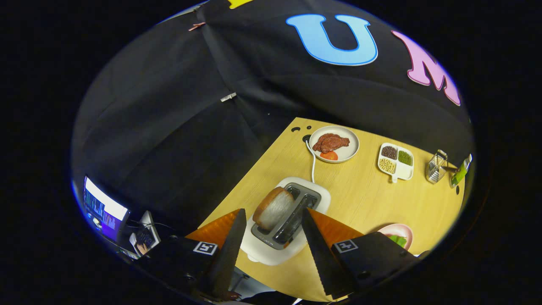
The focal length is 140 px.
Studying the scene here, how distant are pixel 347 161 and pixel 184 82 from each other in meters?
0.891

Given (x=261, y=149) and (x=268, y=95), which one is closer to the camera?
(x=268, y=95)

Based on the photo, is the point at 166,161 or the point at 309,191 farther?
the point at 166,161

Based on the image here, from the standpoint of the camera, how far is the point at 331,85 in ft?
1.578

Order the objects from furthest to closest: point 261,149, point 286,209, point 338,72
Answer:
1. point 261,149
2. point 338,72
3. point 286,209

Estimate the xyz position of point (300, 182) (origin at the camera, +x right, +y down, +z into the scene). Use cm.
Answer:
(5.2, 5.8, 28.5)

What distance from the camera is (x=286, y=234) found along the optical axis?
0.214 m

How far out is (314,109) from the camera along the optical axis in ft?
2.191

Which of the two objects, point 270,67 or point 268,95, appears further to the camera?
point 268,95

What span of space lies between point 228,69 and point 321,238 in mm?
913

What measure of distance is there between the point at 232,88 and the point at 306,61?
0.503m

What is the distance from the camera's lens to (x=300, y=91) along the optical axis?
60.8 cm

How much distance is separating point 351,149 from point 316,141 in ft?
0.516

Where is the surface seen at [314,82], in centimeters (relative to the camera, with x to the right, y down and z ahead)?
(17.4, -39.0, 51.6)

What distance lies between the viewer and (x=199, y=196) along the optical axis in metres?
0.754

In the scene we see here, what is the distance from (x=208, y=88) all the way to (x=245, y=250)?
0.853 m

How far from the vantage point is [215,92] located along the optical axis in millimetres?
679

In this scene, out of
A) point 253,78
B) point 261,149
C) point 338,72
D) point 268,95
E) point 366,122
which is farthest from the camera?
point 261,149

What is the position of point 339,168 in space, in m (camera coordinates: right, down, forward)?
(0.238, 0.043, 0.467)

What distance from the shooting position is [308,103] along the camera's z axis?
652 millimetres

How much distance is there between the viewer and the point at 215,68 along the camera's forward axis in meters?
0.605

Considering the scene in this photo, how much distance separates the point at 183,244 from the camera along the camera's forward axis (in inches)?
2.28

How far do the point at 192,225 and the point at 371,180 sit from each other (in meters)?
1.058
